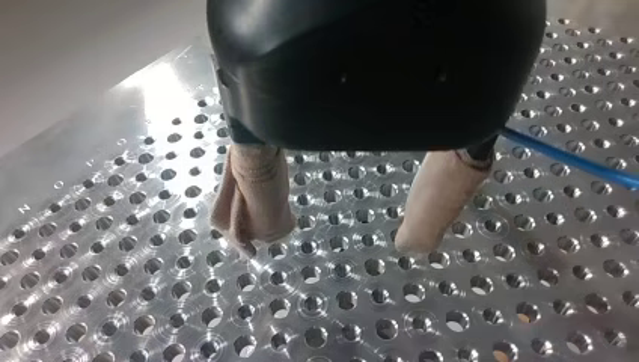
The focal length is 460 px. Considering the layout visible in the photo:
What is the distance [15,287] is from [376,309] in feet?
0.535

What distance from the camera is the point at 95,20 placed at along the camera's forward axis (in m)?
0.358

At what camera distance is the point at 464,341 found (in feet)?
0.584

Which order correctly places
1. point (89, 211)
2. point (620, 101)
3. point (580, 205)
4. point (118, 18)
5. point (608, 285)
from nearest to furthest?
point (608, 285), point (580, 205), point (89, 211), point (620, 101), point (118, 18)

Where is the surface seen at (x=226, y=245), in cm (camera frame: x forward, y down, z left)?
(21.5, 2.3, 4.6)

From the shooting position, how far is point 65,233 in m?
0.226

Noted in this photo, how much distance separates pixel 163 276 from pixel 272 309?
54mm

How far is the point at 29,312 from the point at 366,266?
14.9 cm

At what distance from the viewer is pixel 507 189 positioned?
0.223 metres

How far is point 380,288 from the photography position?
19.5 cm

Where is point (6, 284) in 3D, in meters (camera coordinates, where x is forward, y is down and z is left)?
(0.210, 0.041, 0.146)

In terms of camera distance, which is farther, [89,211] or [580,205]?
[89,211]

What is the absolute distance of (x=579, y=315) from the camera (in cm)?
18.1

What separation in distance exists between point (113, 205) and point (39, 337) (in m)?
0.070

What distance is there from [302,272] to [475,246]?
78mm

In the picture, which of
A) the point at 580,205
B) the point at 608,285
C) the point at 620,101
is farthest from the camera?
the point at 620,101

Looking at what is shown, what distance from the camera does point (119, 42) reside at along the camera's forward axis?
33.5 cm

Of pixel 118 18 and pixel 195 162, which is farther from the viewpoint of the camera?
pixel 118 18

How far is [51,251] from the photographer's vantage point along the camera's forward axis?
220mm

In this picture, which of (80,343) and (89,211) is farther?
(89,211)

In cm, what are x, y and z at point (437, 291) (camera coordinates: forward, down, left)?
(19.2, 4.0, -4.7)

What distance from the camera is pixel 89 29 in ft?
1.146

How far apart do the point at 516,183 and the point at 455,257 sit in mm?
54
